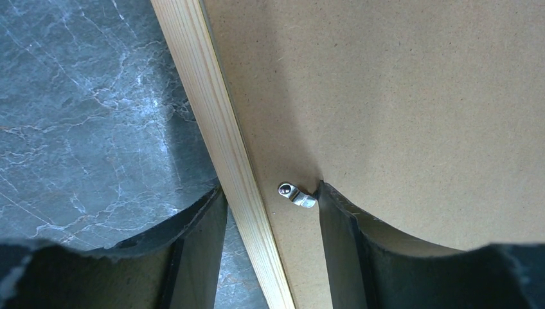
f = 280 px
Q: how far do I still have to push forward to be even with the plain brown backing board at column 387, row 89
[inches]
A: 1.2 in in the pointing direction.
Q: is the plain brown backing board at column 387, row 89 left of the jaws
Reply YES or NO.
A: NO
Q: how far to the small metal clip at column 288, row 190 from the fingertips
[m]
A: Looks like 0.009 m.
